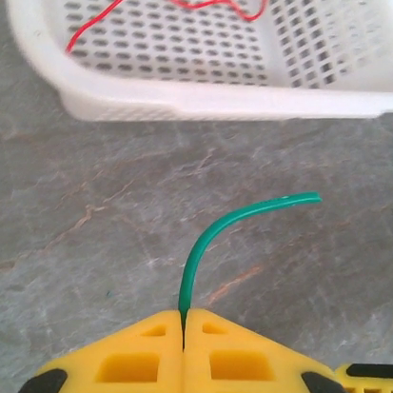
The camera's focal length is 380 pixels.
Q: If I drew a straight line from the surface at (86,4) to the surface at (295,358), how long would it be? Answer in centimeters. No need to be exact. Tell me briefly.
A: Taking depth into account, the surface at (86,4) and the surface at (295,358) are 28 cm apart.
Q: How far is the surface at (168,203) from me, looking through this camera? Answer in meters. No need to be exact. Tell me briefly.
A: From where the picture was taken, the surface at (168,203) is about 0.26 m away.
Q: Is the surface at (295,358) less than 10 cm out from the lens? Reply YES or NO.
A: YES.
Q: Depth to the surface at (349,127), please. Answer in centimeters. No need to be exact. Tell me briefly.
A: The surface at (349,127) has a depth from the camera of 38 cm.
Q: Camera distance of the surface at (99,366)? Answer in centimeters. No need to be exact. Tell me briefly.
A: Seen from the camera, the surface at (99,366) lies at a depth of 7 cm.
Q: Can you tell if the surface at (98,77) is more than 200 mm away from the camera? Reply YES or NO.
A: NO.
